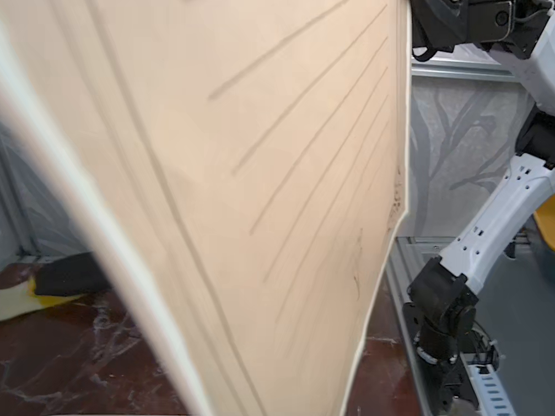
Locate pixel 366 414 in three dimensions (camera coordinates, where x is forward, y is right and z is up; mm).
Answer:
(482, 121, -261)

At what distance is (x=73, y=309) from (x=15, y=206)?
0.275 metres

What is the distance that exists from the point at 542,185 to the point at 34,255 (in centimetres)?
93.7

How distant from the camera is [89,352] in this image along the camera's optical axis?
24.43 inches

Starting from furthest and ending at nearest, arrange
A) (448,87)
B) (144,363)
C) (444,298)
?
(448,87) > (144,363) > (444,298)

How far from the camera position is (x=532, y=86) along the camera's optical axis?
0.364 m

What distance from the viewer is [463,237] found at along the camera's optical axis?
1.573 ft

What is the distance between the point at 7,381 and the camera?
59.0 cm

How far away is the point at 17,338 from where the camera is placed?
0.655 metres

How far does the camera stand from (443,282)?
472 mm

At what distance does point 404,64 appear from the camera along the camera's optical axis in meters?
0.187

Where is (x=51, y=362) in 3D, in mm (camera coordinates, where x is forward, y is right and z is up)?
(611, -309, -206)

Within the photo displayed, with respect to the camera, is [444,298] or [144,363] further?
[144,363]

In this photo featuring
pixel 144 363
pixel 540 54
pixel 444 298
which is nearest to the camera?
pixel 540 54

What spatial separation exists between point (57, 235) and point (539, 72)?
0.922 metres

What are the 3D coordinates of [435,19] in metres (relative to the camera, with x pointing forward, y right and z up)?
(0.184, 0.084, 0.094)

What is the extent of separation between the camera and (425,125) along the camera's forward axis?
0.718m

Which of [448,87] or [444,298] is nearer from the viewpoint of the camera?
[444,298]

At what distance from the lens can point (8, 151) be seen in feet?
2.668

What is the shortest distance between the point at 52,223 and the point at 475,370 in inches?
33.70

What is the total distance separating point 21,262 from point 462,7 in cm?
87.8

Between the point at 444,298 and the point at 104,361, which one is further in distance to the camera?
the point at 104,361

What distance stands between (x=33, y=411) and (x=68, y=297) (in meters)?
0.207
